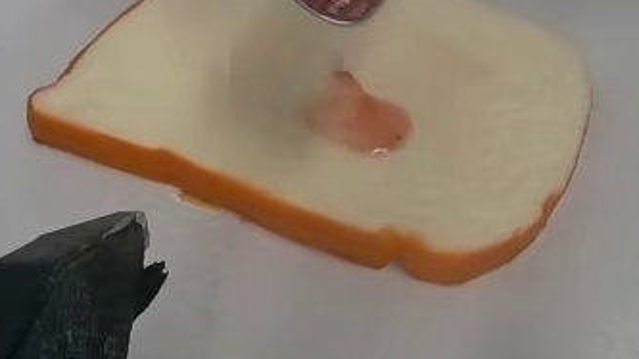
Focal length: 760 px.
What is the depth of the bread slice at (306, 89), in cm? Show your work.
True size ~ 13.9 cm
Opposite edges: (119, 17), (565, 189)
Size in the image = sqrt((565 - 119)**2 + (189 - 17)**2) = 478 px
Depth = focal length * true size / size in the image = 760 * 13.9 / 478 = 22.1 cm
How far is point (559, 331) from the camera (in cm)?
18.5
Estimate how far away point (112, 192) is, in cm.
20.1
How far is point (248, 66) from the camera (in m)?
0.221
